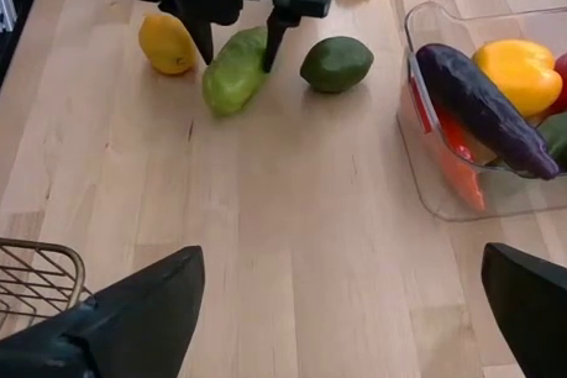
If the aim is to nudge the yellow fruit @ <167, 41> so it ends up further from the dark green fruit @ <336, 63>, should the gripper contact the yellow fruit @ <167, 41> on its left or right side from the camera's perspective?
right

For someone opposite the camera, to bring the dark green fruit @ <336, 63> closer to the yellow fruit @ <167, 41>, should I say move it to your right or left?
right

